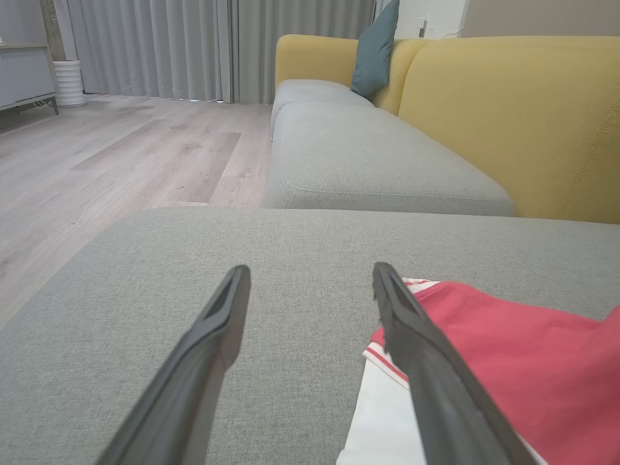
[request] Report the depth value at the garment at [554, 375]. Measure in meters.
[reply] Looks like 0.19 metres.
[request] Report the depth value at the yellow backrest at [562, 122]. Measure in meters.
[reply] Looks like 0.65 metres.
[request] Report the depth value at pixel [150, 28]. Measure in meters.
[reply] Looks like 3.17 metres.
